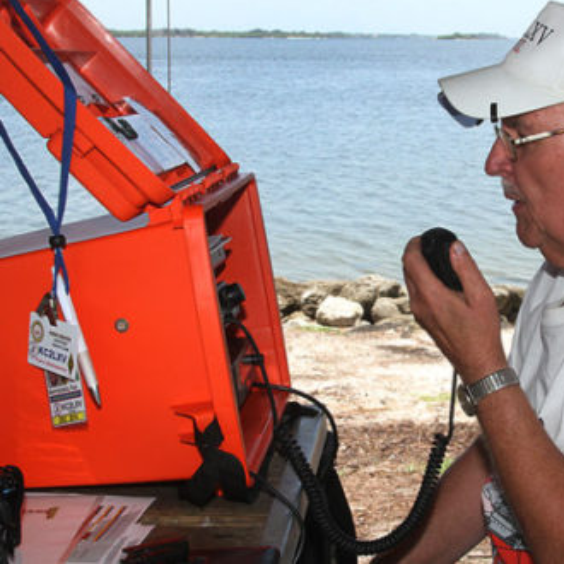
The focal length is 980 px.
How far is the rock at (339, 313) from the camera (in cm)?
818.8
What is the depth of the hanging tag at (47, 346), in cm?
163.6
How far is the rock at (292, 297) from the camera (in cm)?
896.9
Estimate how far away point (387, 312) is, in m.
8.62
